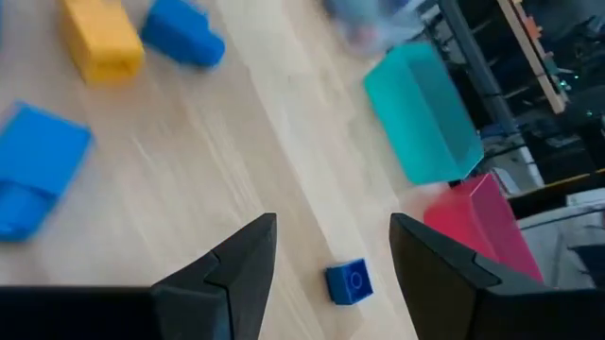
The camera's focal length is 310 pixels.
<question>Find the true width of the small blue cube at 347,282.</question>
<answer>3.8 cm.</answer>
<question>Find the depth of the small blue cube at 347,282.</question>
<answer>25.4 cm.</answer>
